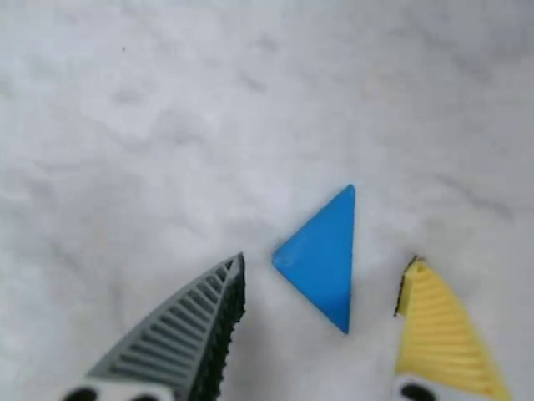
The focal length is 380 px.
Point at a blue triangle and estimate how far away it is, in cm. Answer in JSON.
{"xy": [314, 259], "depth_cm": 11.8}
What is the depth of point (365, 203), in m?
0.112
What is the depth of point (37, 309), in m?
0.136
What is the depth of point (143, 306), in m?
0.131
